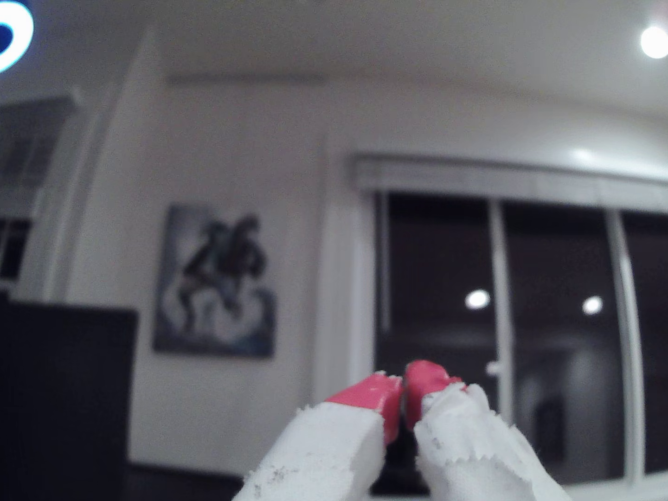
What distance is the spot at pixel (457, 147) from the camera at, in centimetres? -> 155.0 cm.
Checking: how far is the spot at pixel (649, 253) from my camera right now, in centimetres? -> 147.4 cm.
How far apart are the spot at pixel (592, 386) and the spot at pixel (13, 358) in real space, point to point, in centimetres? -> 134.3 cm.
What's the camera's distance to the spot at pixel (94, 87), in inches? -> 56.1 in.
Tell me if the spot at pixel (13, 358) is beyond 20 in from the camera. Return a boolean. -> True
